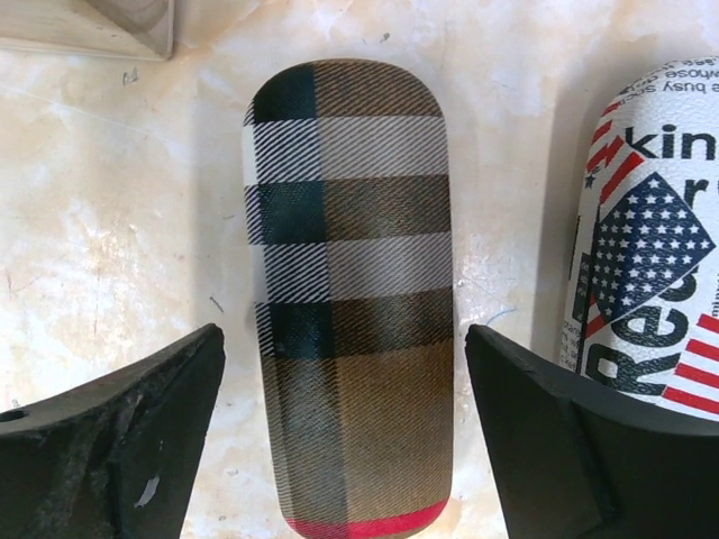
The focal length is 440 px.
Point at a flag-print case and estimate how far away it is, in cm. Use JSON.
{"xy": [640, 334], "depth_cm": 12.9}
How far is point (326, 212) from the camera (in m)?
0.12
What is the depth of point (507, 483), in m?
0.11
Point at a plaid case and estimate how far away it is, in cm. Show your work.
Position in the image: (345, 139)
Edge pixels: (257, 304), (452, 295)
Apparent span = √((452 − 257)² + (304 − 295)²) = 195 px
Physical span ≈ 5.7 cm
Distance = focal length × physical span ÷ apparent span = 440 × 5.7 ÷ 195 = 12.9 cm
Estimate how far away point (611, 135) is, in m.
0.13
